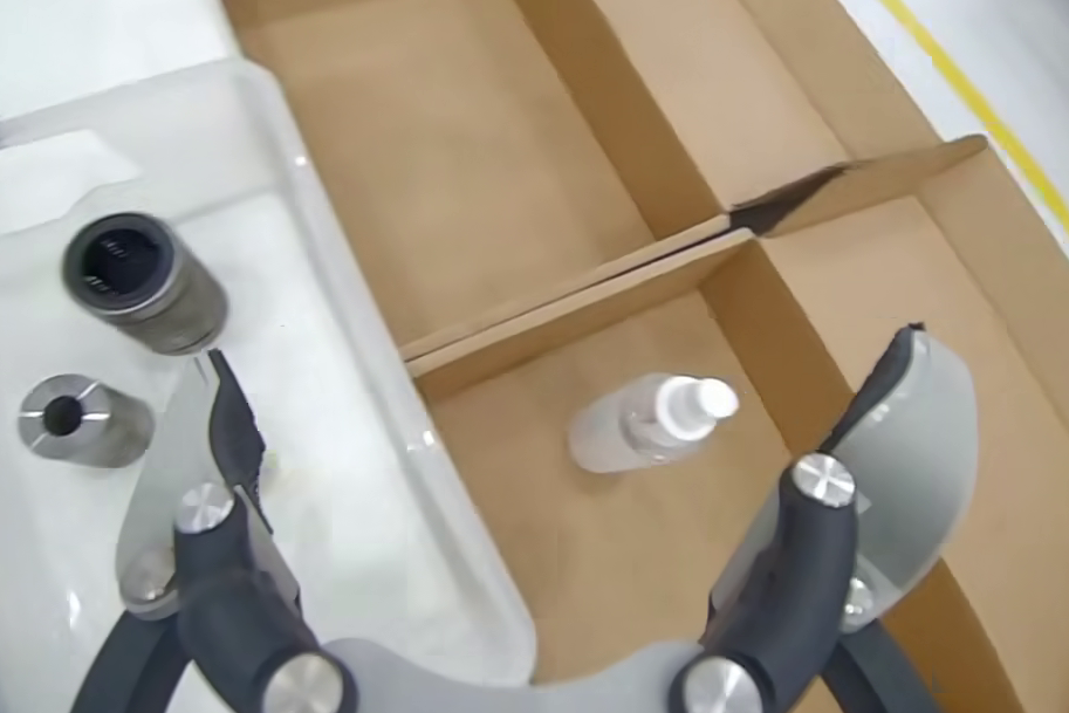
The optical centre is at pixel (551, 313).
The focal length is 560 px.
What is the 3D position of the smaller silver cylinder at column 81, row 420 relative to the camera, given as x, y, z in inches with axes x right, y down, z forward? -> [-8.2, 2.0, 9.8]
